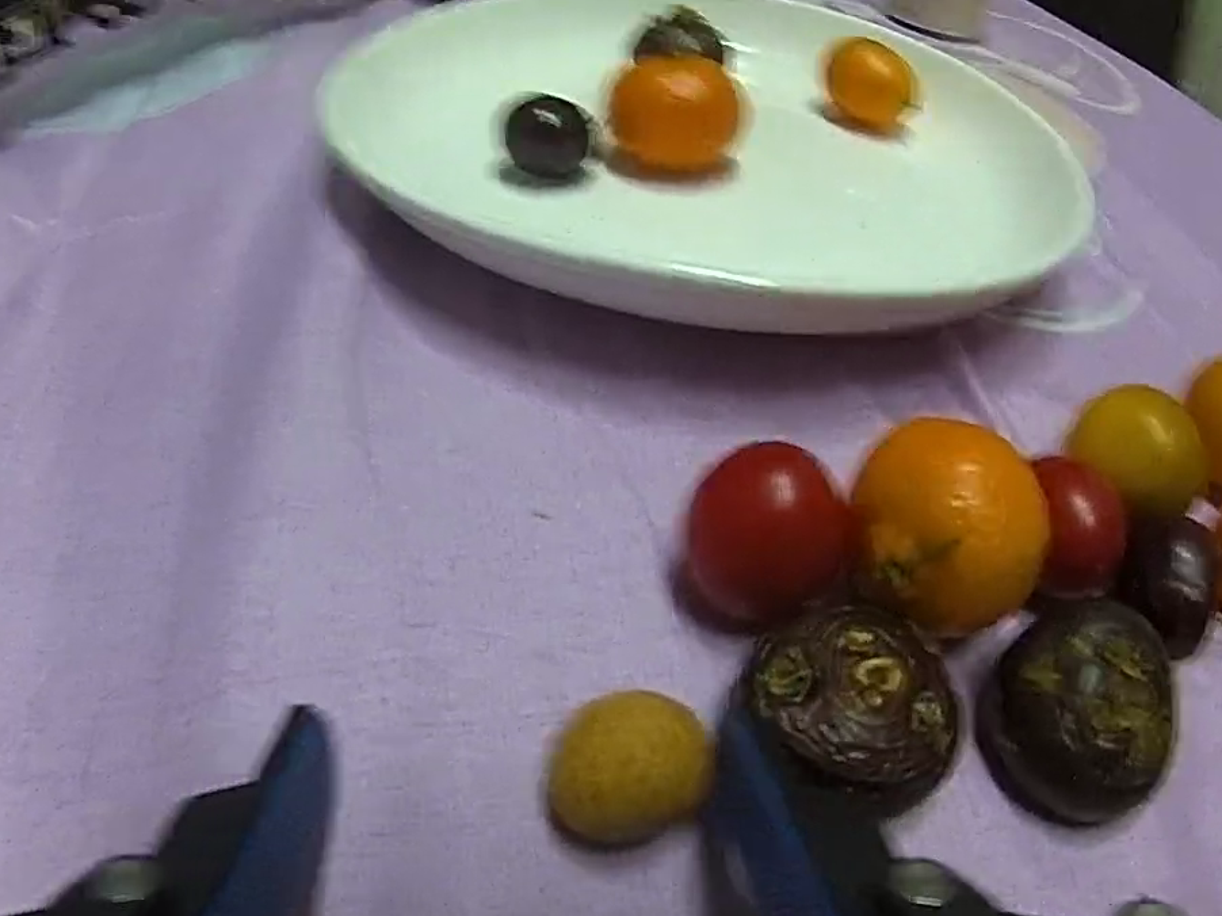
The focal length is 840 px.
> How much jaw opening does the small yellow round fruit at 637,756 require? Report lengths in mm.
25
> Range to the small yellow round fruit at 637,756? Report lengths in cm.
11.6
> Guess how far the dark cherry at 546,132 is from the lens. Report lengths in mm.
233
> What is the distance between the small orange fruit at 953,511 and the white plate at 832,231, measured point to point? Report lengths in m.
0.136
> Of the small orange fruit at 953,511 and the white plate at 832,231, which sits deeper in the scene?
white plate
